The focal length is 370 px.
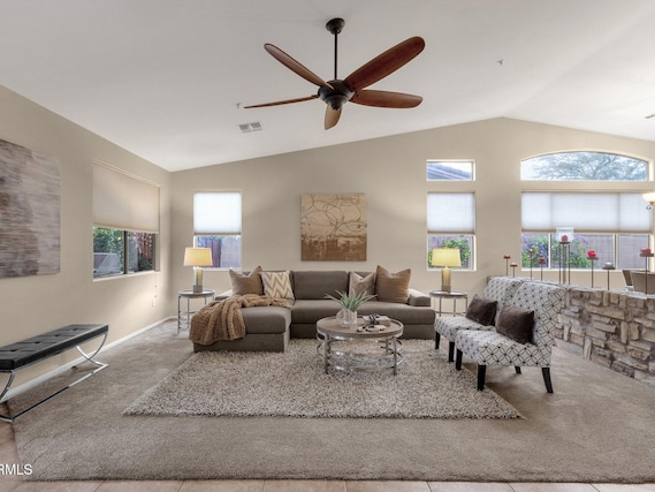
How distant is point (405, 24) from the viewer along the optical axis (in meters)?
3.10

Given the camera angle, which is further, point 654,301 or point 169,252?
point 169,252

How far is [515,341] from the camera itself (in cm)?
313

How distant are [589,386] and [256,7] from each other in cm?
405

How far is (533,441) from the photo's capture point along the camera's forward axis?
231 centimetres

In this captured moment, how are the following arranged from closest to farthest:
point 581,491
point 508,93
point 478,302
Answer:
point 581,491 < point 478,302 < point 508,93

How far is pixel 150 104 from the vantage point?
3.68 meters

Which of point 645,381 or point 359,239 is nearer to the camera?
point 645,381

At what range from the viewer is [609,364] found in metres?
3.68

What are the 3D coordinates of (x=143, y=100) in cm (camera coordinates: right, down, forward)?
(-182, -143, 358)

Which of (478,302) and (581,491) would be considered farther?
(478,302)

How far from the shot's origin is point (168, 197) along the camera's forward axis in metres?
6.10

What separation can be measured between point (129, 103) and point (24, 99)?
2.71 feet

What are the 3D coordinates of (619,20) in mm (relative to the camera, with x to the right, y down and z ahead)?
(2679, -2071, 3443)

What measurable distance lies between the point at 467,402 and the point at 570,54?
150 inches

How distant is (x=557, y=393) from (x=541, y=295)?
809 millimetres

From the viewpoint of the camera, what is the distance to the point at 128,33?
2527mm

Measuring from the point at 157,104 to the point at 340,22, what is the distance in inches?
81.1

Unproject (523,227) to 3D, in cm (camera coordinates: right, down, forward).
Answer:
(329, -31, 627)

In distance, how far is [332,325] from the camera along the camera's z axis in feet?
12.0

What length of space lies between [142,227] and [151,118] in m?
1.84

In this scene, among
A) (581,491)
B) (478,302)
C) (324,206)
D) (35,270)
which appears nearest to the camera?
(581,491)

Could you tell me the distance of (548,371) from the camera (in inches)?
122
